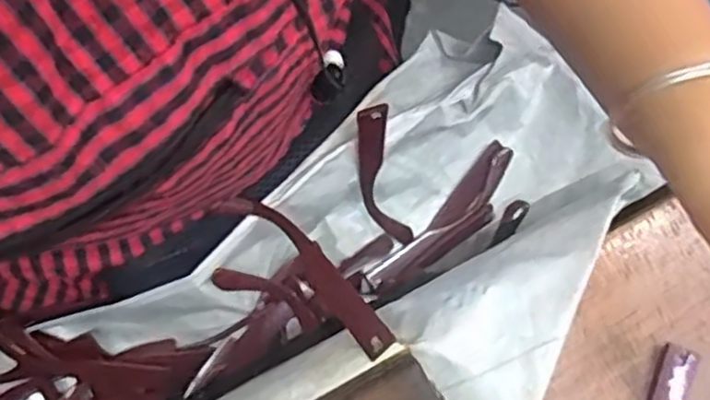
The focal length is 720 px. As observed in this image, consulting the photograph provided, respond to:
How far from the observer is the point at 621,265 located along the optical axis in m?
0.417

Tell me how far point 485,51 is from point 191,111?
0.970 ft

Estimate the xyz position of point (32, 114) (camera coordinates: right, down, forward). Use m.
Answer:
(-0.102, -0.027, 0.229)

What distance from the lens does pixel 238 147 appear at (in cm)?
32.7

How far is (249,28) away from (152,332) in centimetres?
35.9

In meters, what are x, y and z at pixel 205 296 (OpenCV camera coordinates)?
(-0.097, 0.062, 0.467)

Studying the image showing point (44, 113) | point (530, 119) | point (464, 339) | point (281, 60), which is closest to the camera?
point (44, 113)

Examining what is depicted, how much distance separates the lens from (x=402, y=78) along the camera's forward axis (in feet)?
1.655

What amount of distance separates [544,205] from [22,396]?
435 millimetres

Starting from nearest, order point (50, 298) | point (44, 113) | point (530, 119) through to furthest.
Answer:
point (44, 113) → point (50, 298) → point (530, 119)

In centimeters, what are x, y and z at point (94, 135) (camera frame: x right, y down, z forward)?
(-9.3, -2.3, 25.8)

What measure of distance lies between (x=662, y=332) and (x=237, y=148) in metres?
0.263

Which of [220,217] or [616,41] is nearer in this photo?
[616,41]

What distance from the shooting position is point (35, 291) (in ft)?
1.742

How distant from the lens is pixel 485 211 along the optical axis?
0.572 m

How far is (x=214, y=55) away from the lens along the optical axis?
0.268 m

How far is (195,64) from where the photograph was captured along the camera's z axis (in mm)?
265

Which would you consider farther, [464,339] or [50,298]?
[50,298]

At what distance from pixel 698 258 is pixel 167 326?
0.371 metres

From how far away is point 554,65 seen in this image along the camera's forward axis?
591 millimetres

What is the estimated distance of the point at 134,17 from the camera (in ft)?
0.786

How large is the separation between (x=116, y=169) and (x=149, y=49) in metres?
0.050
